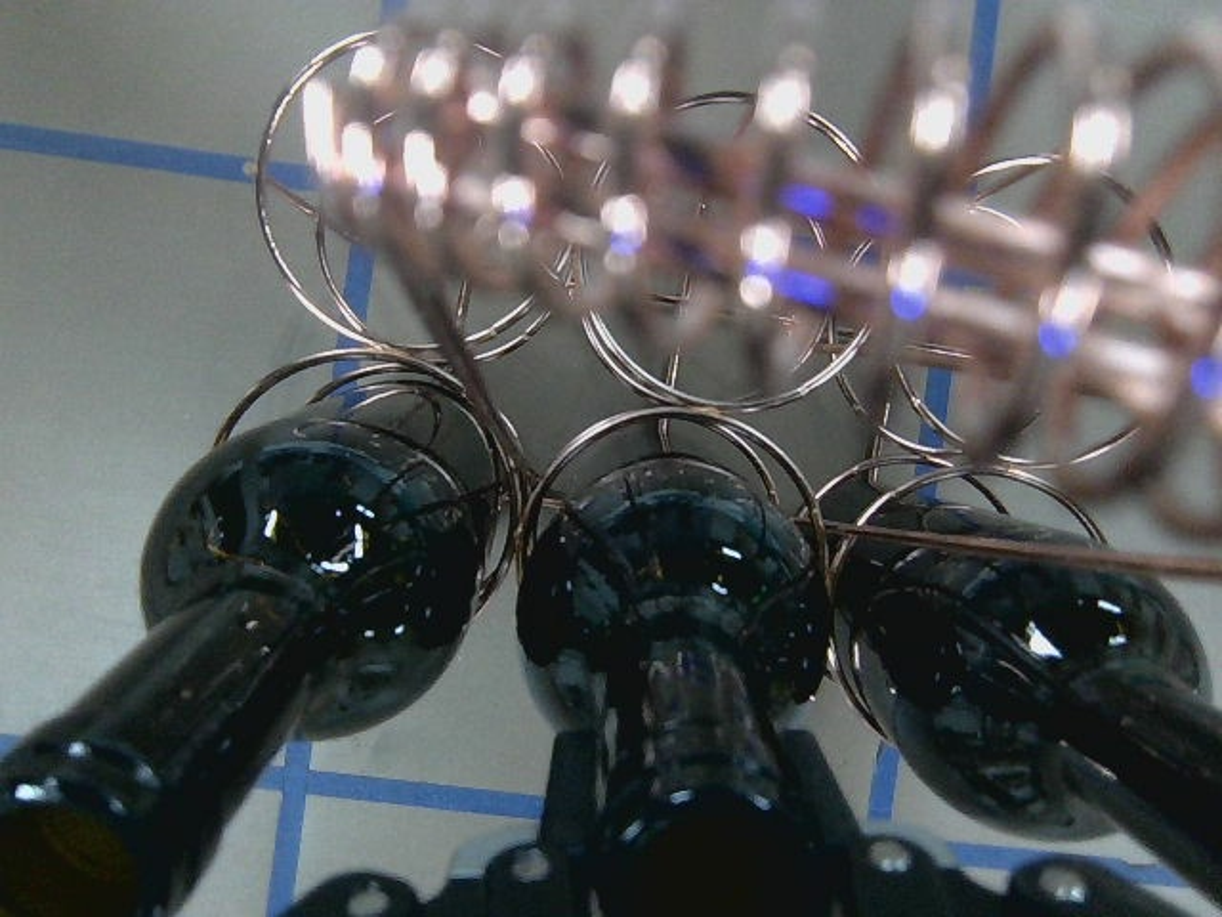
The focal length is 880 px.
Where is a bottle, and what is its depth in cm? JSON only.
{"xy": [673, 602], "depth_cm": 17.5}
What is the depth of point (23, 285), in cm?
34.1
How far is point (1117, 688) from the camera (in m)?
0.167
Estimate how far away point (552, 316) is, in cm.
34.9
